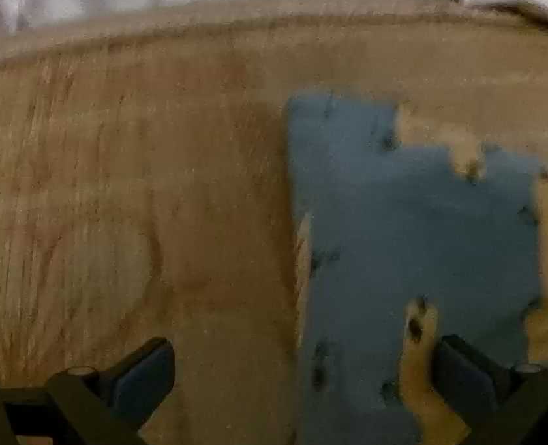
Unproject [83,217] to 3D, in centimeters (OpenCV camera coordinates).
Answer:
(-9.5, -0.3, 23.0)

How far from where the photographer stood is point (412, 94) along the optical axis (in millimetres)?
302

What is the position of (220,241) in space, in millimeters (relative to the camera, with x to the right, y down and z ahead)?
(-24, 9, 222)

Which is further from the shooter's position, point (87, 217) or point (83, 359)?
point (87, 217)

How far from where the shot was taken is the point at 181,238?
22.3 cm

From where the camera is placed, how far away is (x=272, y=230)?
0.227 meters

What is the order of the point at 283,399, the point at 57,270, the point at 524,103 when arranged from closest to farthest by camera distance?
1. the point at 283,399
2. the point at 57,270
3. the point at 524,103

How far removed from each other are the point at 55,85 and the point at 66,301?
0.177 meters

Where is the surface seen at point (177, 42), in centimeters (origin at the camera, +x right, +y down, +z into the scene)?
(-7.3, -13.3, 33.8)

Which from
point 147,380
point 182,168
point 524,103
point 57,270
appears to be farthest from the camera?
point 524,103

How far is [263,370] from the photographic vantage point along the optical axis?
0.184 metres

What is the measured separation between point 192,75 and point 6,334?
201 millimetres

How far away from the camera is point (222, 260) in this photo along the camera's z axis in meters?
0.216

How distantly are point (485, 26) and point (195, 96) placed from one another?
0.277 metres

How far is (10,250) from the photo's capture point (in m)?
0.215

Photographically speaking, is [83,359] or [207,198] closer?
[83,359]

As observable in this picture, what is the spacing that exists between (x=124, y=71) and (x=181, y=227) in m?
0.148

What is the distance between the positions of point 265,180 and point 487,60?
0.224 m

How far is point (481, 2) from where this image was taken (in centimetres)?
39.7

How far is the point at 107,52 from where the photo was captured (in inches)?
13.04

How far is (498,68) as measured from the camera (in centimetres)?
33.7

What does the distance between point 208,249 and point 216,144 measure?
0.072 metres

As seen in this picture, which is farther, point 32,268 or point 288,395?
point 32,268
